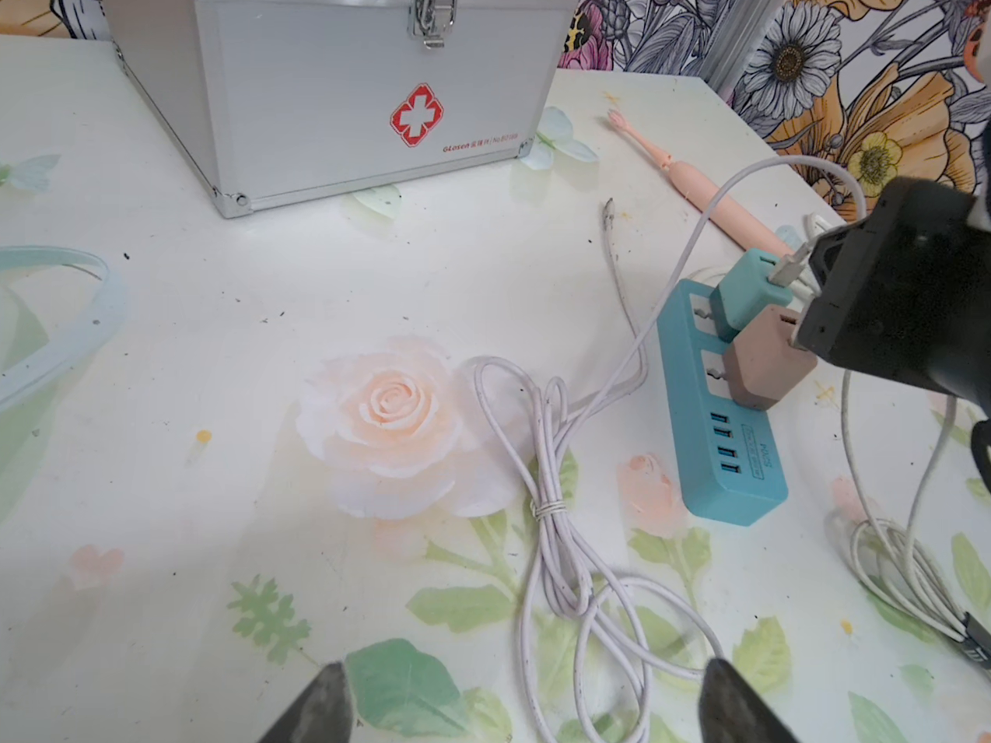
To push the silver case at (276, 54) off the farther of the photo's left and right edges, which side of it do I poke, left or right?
left
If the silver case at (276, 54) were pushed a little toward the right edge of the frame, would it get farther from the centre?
no
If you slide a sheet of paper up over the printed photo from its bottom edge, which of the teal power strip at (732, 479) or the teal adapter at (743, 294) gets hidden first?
the teal power strip
